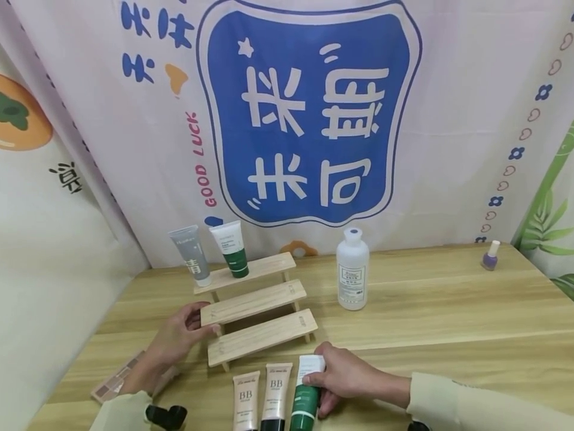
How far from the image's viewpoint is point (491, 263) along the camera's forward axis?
64.1cm

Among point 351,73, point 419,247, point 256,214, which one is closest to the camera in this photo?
point 351,73

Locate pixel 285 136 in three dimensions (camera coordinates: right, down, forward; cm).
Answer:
(-0.1, -17.9, 58.6)

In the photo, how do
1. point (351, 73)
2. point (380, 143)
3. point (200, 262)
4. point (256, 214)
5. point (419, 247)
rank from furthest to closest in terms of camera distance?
point (419, 247) > point (256, 214) > point (380, 143) > point (200, 262) > point (351, 73)

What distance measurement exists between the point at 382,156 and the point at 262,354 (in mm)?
506

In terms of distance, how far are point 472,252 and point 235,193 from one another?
61.8cm

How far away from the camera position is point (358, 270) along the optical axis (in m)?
0.535

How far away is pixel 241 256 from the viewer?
0.550 m

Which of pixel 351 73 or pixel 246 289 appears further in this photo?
pixel 246 289

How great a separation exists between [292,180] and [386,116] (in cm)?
24.3

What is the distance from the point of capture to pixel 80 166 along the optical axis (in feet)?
2.090

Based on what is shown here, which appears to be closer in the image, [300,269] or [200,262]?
[200,262]

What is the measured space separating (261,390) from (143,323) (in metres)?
0.305

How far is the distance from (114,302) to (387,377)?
641 mm

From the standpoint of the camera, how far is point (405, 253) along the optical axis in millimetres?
741

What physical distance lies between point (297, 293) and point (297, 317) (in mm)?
51

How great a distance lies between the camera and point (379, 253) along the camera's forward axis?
30.16 inches

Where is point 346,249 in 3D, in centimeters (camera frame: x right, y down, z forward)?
(11.0, 7.0, 52.3)

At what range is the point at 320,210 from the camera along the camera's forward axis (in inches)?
26.88

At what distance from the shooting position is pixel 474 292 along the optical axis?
59.9 centimetres

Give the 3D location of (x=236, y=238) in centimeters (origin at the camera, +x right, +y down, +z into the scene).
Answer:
(-9.0, 4.5, 52.7)

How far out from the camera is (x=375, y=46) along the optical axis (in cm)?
45.8

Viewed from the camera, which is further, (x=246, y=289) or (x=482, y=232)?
(x=482, y=232)
